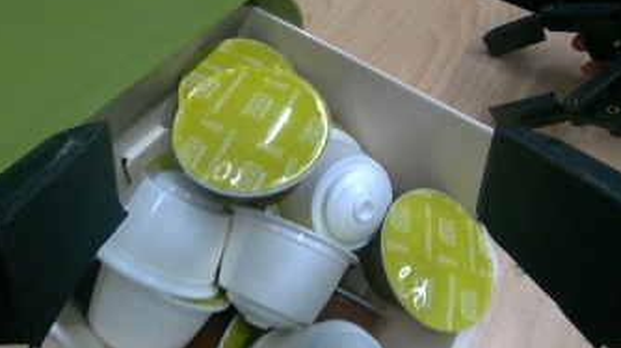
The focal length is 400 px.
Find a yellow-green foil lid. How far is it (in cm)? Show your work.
Position in the image: (253, 131)
Opposite edges: (173, 132), (328, 132)
Span in pixels = 328 - 173 = 155 px
Actual span: about 5.1 cm
Depth = focal length * actual span / span in pixels = 400 * 5.1 / 155 = 13.2 cm
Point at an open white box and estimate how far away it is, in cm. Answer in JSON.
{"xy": [424, 123], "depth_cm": 15.5}
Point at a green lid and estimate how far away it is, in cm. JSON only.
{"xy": [25, 53], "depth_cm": 14.1}
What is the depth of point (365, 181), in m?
0.149
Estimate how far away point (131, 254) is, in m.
0.127
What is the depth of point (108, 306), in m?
0.130
